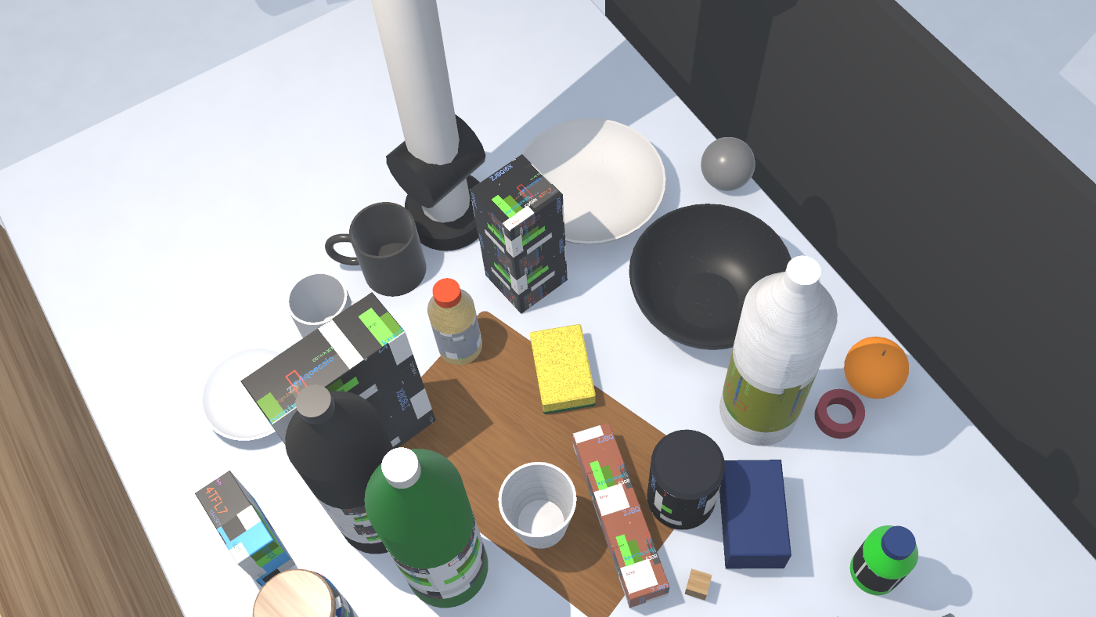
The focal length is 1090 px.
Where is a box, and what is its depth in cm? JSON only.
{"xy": [620, 515], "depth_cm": 113.8}
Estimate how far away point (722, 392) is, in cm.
121.4
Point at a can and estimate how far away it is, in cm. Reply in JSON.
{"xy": [685, 478], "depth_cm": 107.8}
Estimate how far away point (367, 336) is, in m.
1.042
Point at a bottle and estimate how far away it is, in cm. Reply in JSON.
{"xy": [777, 352], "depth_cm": 100.7}
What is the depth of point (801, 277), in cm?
95.2
